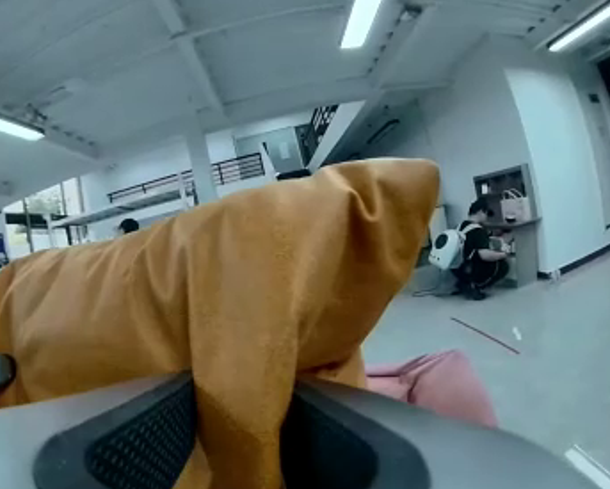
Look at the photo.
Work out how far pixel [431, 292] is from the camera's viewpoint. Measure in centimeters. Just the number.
331.2
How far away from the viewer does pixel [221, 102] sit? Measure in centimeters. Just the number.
267.3
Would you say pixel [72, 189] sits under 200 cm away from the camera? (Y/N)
N
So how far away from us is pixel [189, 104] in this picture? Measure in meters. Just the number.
2.695
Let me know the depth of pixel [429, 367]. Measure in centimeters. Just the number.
49.5
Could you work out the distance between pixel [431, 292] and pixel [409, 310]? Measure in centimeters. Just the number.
56.7
